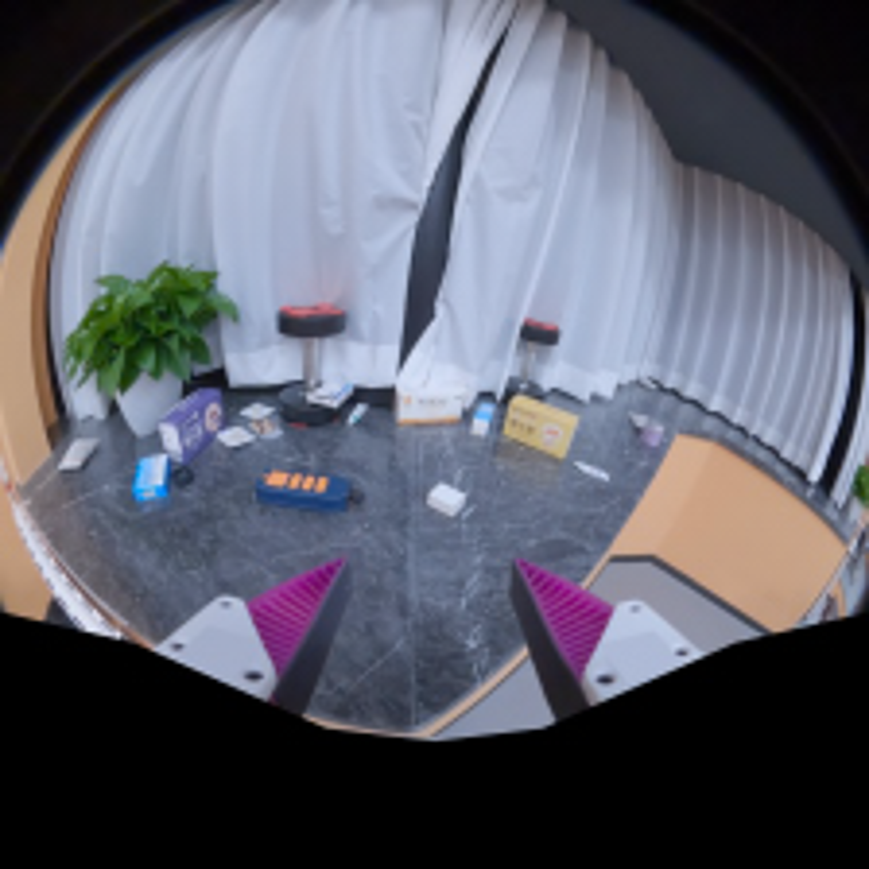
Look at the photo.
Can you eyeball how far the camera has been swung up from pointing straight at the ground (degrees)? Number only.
61

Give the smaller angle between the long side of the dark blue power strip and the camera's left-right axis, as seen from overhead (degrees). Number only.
2

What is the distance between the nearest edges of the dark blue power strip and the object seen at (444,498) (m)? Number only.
0.134

